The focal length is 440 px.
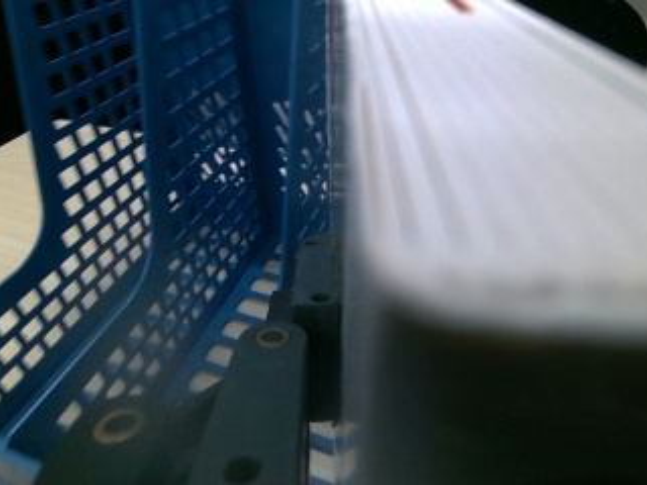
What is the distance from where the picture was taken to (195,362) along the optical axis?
31.6cm

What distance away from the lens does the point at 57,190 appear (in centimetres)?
27.8

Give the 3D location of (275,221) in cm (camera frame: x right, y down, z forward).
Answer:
(-4.2, -1.9, 39.5)

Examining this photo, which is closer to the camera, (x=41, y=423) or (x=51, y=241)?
(x=41, y=423)

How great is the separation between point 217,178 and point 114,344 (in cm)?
12.9

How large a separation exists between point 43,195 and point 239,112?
137 millimetres

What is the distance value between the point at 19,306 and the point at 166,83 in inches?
6.50

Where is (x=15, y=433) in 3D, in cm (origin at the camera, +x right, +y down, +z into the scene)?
(-13.6, 8.4, 19.4)

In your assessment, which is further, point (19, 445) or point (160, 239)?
point (160, 239)

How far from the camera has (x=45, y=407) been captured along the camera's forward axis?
0.209 metres

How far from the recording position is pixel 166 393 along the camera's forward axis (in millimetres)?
299

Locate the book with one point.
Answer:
[550, 182]

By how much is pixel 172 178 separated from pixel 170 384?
5.60 inches

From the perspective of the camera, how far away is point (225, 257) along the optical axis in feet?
1.136

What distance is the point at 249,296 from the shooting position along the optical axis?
0.362 meters

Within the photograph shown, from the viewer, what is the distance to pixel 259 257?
1.286ft

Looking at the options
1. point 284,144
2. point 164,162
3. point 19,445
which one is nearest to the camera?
point 19,445

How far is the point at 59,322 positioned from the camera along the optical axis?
0.955 ft
